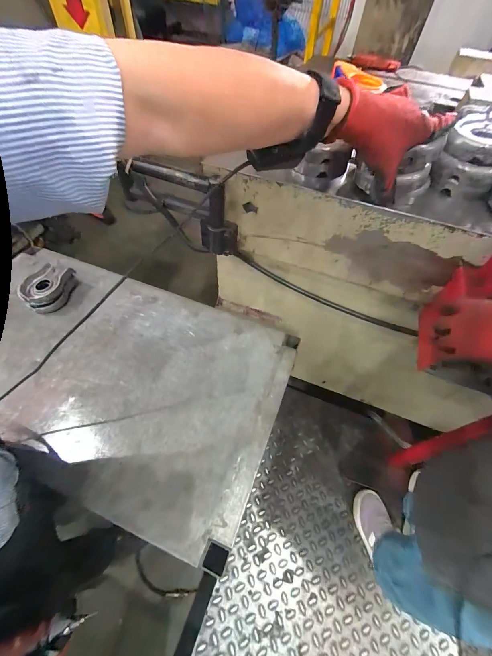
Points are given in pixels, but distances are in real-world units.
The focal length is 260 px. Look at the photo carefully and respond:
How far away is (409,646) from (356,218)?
107.9 centimetres

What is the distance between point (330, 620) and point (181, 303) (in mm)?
958

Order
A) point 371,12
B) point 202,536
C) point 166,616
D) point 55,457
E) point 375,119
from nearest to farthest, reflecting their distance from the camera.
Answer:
point 375,119
point 202,536
point 55,457
point 371,12
point 166,616

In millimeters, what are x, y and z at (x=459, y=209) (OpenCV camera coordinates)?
(341, -189, 423)

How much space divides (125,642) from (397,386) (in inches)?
46.44

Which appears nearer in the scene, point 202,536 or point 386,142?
point 386,142

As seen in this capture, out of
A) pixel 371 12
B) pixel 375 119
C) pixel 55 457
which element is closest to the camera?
pixel 375 119

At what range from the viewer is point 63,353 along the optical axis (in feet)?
2.10

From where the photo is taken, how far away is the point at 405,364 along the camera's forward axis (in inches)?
27.84

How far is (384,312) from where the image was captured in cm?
56.3

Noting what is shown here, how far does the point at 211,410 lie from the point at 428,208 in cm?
56.1

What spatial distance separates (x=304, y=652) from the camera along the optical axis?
0.68m

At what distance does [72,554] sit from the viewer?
2.852 ft

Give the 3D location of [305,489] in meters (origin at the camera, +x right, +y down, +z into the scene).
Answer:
(0.199, 0.541, 0.888)

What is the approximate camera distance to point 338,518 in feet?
2.77

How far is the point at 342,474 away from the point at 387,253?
2.557 ft

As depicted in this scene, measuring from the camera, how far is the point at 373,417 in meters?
0.98

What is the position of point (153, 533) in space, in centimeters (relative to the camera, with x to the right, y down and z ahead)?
(-16.0, 35.7, 45.9)

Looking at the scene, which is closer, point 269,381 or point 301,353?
point 269,381

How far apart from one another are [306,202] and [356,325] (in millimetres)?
348

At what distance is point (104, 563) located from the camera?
914 mm

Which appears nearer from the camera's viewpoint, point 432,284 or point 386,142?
point 386,142

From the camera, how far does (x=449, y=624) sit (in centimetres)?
46.2
